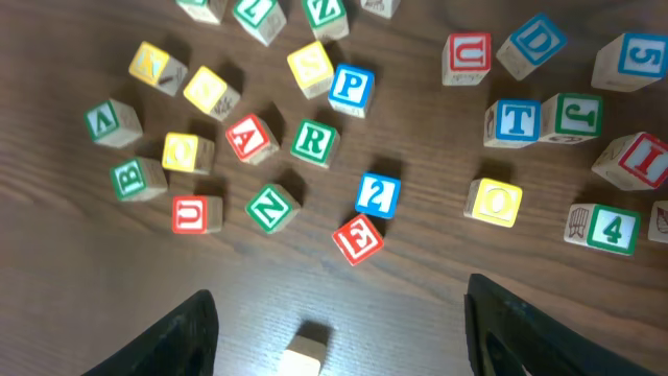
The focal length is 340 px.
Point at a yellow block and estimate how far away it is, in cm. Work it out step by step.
Position in the image: (309, 63)
Opposite edges: (302, 48), (318, 82)
Size in the image = √((318 − 302)² + (82 − 48)²) = 38 px
Real size ≈ 3.0 cm
Distance from the camera = focal length × real size / size in the image = 340 × 3.0 / 38 = 26.8 cm
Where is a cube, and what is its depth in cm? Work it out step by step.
Position in the image: (537, 41)
Opposite edges: (518, 31), (543, 62)
Size in the image = √((543 − 518)² + (62 − 31)²) = 40 px
Real size ≈ 3.0 cm
Distance from the camera = focal length × real size / size in the image = 340 × 3.0 / 40 = 25.5 cm
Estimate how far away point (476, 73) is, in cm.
25.6
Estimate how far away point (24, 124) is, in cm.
34.5
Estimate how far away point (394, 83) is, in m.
0.29
